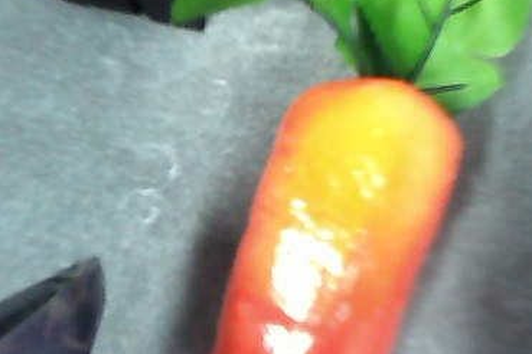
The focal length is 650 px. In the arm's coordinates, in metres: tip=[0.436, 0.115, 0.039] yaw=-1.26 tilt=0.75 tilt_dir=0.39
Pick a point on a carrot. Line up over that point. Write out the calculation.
Carrot: at (358, 179)
Going straight down, the gripper lands at: (332, 274)
Offset right in the image ≈ 0.006 m
Offset up in the image ≈ 0.015 m
Image right, in the arm's axes = (cos(yaw), sin(yaw)) = (cos(-1.26), sin(-1.26)) = (0.306, -0.952)
Image up, in the arm's axes = (-sin(yaw), cos(yaw)) = (0.952, 0.306)
Move = offset right × image right + offset up × image up = 0.006 × (0.306, -0.952) + 0.015 × (0.952, 0.306) = (0.016, -0.001) m
New position = tip + move = (0.436, 0.115) + (0.016, -0.001) = (0.452, 0.114) m
Distance to move = √(0.016² + (-0.001)²) = 0.016 m
Lined up before moving (within 0.02 m)? 0.016 < 0.02, so yes
